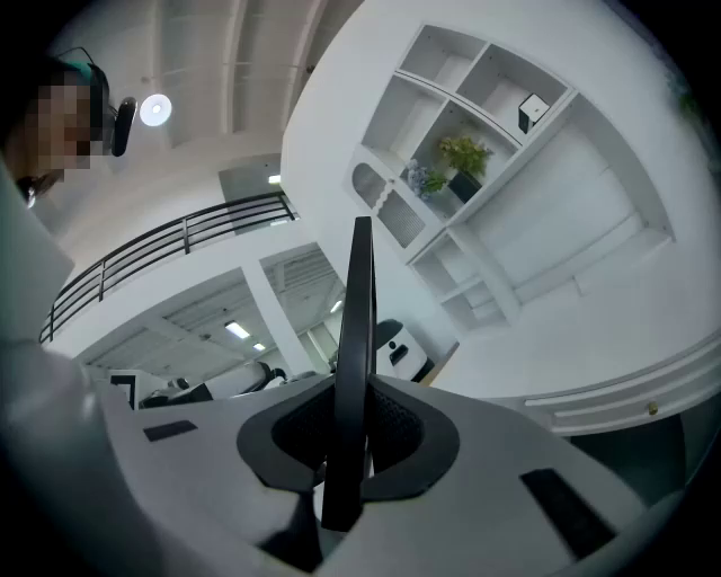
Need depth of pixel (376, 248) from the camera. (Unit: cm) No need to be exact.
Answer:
140 cm
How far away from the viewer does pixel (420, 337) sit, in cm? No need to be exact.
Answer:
138 cm
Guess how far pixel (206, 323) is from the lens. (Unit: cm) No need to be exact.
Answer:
246 cm
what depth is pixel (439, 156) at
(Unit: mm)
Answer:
628 mm
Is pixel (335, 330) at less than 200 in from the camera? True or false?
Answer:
False
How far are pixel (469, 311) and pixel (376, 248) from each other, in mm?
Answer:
855 mm
